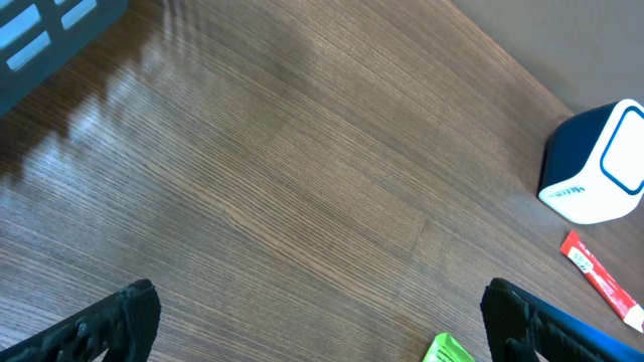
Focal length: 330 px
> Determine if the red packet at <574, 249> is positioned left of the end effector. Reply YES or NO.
NO
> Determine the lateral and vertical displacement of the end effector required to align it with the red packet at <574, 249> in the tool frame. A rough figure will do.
31 cm to the right / 18 cm down
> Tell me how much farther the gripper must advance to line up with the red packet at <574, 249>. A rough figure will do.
About 25 cm
